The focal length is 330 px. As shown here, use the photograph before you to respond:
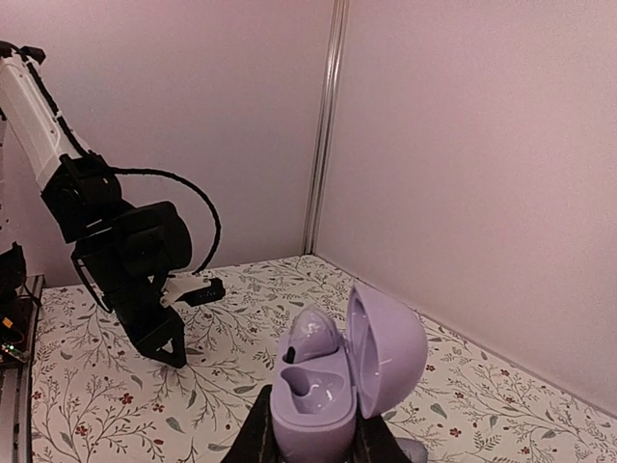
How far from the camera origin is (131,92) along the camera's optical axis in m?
0.581

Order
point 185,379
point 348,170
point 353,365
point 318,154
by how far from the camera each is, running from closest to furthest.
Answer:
point 353,365, point 185,379, point 348,170, point 318,154

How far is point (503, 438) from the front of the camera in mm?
326

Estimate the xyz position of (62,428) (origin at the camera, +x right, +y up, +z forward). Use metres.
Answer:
(-0.284, -0.228, 0.254)

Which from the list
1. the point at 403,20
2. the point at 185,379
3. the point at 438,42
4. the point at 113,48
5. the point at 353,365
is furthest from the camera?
the point at 403,20

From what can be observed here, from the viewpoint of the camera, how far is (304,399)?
0.073 meters

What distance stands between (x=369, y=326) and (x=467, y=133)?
0.619 meters

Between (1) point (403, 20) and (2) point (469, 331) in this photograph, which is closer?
(2) point (469, 331)

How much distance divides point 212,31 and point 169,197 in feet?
1.309

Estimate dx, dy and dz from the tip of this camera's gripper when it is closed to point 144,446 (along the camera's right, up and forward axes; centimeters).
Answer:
(-18.2, -18.4, 18.1)

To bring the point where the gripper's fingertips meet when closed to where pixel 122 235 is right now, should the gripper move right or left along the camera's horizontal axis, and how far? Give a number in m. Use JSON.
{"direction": "left", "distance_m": 0.187}

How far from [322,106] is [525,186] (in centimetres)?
58.5

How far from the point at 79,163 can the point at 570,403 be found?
76.8 cm

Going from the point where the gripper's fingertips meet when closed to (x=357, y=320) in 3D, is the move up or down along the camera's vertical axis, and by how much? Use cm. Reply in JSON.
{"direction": "up", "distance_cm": 2.7}

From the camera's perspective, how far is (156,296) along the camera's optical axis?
1.139 feet

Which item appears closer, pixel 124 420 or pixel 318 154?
pixel 124 420

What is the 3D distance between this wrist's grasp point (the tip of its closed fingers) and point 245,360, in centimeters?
40.4

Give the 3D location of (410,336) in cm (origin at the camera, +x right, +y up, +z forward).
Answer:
(2.2, -2.4, 6.8)

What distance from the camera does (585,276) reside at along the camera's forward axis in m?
0.409

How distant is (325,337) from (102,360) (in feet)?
1.501

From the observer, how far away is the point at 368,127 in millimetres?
779

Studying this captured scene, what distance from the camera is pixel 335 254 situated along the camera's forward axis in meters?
0.909

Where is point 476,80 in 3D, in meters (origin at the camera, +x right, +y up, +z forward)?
(0.328, 0.292, 0.541)

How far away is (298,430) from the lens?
0.061 metres

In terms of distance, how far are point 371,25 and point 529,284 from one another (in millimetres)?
709

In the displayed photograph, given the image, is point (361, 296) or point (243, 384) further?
point (243, 384)

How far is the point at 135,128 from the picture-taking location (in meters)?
0.613
